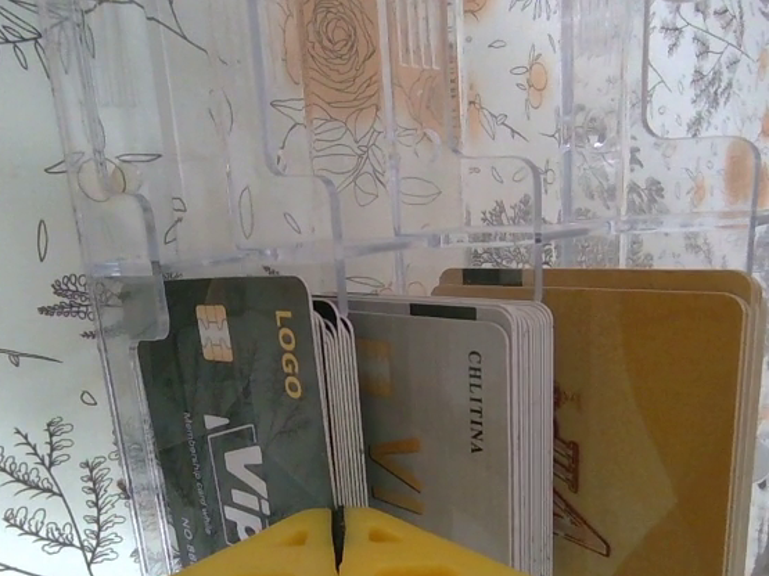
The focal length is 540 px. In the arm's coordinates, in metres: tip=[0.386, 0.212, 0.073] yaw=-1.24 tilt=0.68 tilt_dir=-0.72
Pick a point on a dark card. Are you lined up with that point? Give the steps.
Dark card: pixel (250, 400)
Spot straight below the gripper: (205, 449)
Gap right in the image ≈ -0.008 m (measured in the arm's xy plane; from this camera angle, the point appears right of the landing spot)
Gap up in the image ≈ 0.023 m
Image right, in the arm's axes = (cos(yaw), sin(yaw)) = (cos(-1.24), sin(-1.24)) = (0.325, -0.946)
Image up, in the arm's axes = (-sin(yaw), cos(yaw)) = (0.946, 0.325)
Move = gap right · image right + gap up · image up = -0.008 · (0.325, -0.946) + 0.023 · (0.946, 0.325) = (0.019, 0.015) m
Goal = tip + move = (0.386, 0.212) + (0.019, 0.015) = (0.405, 0.227) m
Length of the move = √(0.019² + 0.015²) = 0.024 m
Lined up (within 0.02 m)? 0.024 ≥ 0.02, so no
